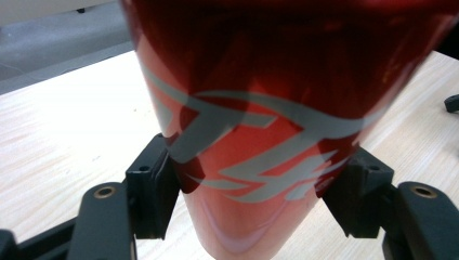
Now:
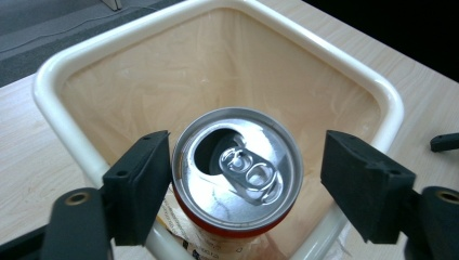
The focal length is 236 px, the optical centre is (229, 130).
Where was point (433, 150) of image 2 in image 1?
[449, 110]
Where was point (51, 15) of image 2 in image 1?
[119, 41]
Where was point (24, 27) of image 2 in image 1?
[99, 50]
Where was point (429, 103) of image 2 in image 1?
[447, 80]
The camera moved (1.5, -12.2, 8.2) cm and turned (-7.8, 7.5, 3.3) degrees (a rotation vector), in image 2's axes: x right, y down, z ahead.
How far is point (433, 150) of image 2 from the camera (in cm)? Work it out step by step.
Same point in image 1: (449, 110)
Lens distortion: small
Without the rotation = (449, 110) rotated by (7.8, -7.5, -3.3) degrees = (399, 70)
Shift in y = 70 - 150 = -80 px
Pixels from centre = 70 - 130 = -60 px
Depth = (focal length * move down - pixels from centre * move ahead) / shift = (236 * (-12.2) - (-60) * 8.2) / (-80) = (-2879.2 - (-492)) / (-80) = -2387.2 / (-80) = 29.8 cm
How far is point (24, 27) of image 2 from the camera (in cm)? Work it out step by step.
Same point in image 1: (99, 50)
Lens distortion: small
Without the rotation = (99, 50) rotated by (7.8, -7.5, -3.3) degrees = (39, 13)
Shift in x = 39 - 24 = 15 px
Pixels from centre = 39 - 229 = -190 px
Depth = (focal length * move right - pixels from centre * move ahead) / shift = (236 * 1.5 - (-190) * 8.2) / 15 = (354 - (-1558)) / 15 = 1912 / 15 = 127.5 cm
